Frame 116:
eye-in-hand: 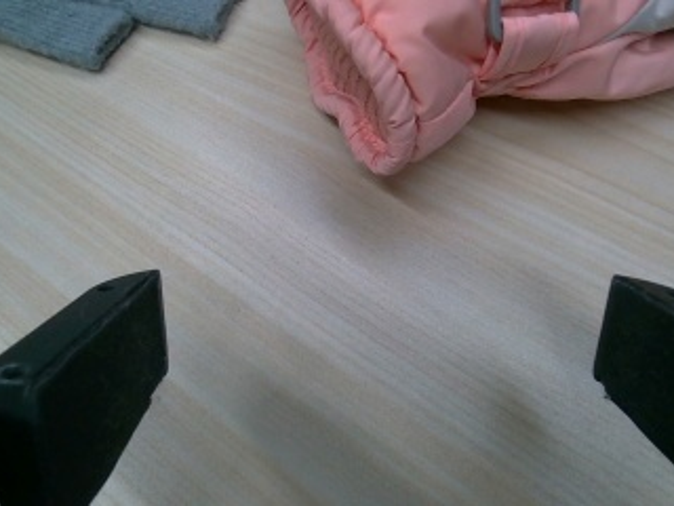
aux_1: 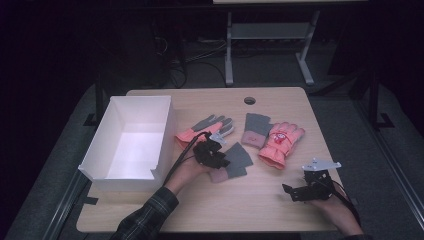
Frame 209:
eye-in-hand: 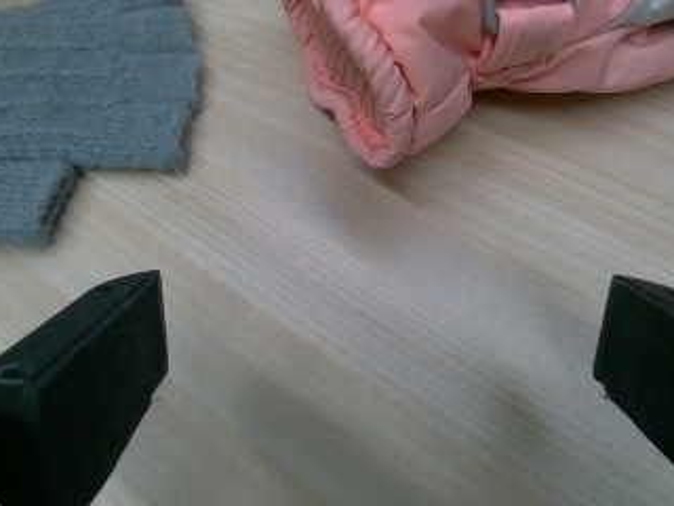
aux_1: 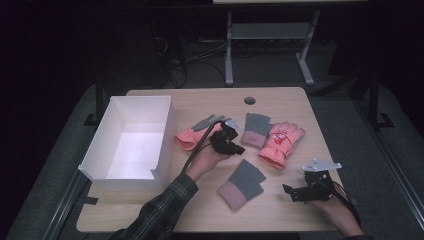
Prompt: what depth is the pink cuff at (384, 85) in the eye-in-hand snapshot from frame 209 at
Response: The camera is 10.3 cm from the pink cuff at (384, 85) in the eye-in-hand snapshot from frame 209.

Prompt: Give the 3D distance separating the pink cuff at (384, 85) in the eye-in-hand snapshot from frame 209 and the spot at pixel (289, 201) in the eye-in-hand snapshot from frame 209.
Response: It comes to 5.0 cm.

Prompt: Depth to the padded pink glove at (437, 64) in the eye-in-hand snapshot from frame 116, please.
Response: I'd say 10.7 cm.

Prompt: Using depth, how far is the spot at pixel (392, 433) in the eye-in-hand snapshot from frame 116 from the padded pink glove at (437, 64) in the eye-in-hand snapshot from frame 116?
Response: The distance is about 8.9 cm.

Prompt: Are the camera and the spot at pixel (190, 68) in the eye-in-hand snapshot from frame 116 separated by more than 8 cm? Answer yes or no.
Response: Yes.

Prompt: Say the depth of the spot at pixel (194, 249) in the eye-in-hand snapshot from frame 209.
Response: Approximately 13.3 cm.

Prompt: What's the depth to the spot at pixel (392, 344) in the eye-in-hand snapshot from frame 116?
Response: Looks like 12.2 cm.

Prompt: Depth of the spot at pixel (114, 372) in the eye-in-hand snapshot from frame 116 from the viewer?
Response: Depth: 7.1 cm.

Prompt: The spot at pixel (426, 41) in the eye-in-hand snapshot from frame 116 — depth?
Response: It's roughly 10.4 cm from the lens.

